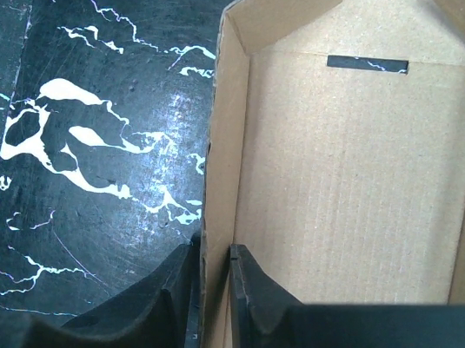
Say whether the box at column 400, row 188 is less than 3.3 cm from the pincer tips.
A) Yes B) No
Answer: B
